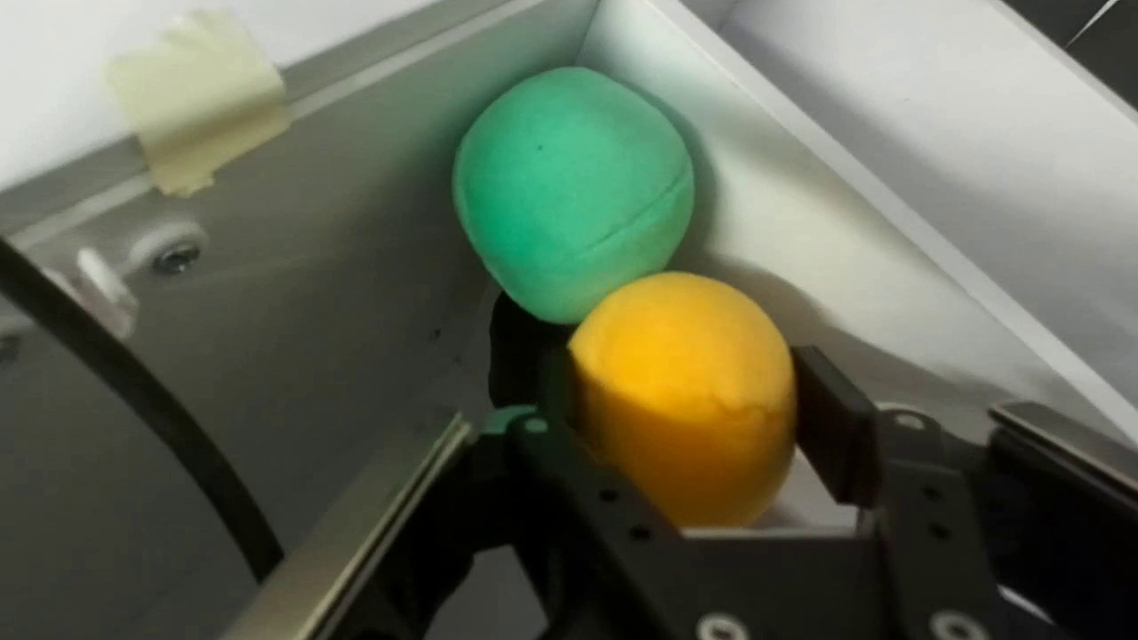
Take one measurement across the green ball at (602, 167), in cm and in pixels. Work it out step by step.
Physical span ~ 6.1 cm
Edge pixels: (474, 249), (673, 123)
Apparent span = sqrt((673 - 474)**2 + (249 - 123)**2) = 236 px
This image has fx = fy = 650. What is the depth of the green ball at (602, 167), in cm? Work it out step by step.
Depth = focal length * physical span / apparent span = 650 * 6.1 / 236 = 16.8 cm
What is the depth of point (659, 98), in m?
0.180
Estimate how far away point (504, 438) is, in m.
0.121
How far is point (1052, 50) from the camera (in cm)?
21.3
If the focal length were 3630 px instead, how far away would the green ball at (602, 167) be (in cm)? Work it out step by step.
Depth = focal length * physical span / apparent span = 3630 * 6.1 / 236 = 93.8 cm
